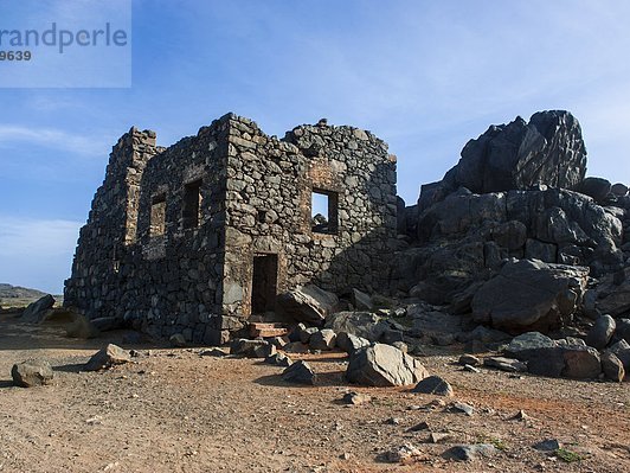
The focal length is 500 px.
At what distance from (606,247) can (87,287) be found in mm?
18222

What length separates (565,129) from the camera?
18179mm

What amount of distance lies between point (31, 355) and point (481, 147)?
15444 millimetres

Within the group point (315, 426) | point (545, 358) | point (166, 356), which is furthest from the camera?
point (166, 356)

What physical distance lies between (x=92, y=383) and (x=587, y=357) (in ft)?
25.2

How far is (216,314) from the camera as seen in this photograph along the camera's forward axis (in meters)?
11.4

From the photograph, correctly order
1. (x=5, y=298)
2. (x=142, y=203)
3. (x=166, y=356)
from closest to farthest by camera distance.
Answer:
(x=166, y=356)
(x=142, y=203)
(x=5, y=298)

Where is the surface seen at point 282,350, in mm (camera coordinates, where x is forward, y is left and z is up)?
(9992, 653, -2269)

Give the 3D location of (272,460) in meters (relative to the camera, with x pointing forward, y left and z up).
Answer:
(4.19, 0.35, -1.87)

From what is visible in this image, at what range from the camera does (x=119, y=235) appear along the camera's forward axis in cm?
1854

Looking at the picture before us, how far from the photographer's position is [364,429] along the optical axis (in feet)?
16.5

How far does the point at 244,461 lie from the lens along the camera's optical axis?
13.7ft

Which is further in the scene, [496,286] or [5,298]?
[5,298]

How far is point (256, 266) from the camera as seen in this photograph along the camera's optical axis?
43.5ft

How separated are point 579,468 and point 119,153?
19473mm

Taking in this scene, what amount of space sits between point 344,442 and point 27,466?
8.78ft

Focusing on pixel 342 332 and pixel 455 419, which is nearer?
pixel 455 419

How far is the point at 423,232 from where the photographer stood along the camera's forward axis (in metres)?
16.2

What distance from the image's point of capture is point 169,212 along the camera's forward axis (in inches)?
549

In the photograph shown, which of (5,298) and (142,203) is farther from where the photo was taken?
(5,298)

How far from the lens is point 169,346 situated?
462 inches

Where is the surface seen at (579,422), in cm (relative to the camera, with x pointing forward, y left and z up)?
(528, -277, -194)

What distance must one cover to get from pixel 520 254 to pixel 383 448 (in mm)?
10494
